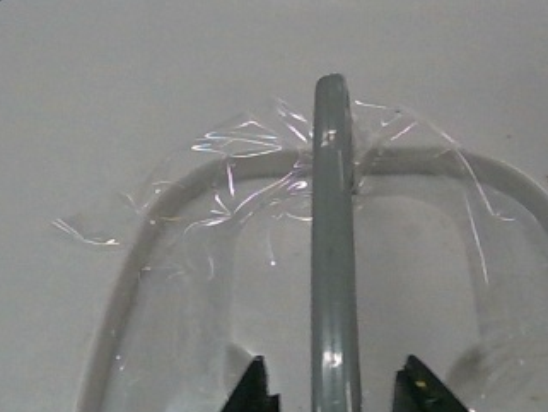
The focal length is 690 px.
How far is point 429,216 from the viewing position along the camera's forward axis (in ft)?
0.46

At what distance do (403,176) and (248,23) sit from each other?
0.07 m

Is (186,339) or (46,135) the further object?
(46,135)

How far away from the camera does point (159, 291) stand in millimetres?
134

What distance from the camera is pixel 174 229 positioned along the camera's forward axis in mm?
144

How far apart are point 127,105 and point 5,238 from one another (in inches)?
1.74

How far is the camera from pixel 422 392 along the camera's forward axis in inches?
3.28

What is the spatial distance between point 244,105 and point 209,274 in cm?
4.8

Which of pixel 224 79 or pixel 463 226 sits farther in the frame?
pixel 224 79

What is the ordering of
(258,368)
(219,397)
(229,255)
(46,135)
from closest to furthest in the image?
1. (258,368)
2. (219,397)
3. (229,255)
4. (46,135)

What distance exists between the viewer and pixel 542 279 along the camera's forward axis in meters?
0.13

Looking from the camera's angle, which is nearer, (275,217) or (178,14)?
(275,217)

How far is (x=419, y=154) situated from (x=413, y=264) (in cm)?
2.9

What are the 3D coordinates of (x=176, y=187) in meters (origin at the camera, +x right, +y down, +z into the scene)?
(-0.021, -0.004, 0.150)

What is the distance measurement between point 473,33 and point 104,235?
0.340 ft

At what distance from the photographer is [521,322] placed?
0.12 meters

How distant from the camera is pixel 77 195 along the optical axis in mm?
153

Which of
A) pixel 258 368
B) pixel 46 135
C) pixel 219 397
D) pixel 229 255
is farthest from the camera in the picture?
pixel 46 135

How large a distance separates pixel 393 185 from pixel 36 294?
0.08 meters

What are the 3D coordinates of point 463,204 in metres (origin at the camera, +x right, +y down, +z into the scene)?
(0.039, 0.000, 0.142)

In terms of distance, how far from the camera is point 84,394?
0.395 feet

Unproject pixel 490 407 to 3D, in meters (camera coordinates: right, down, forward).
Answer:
(0.037, 0.034, 0.115)

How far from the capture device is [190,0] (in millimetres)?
193
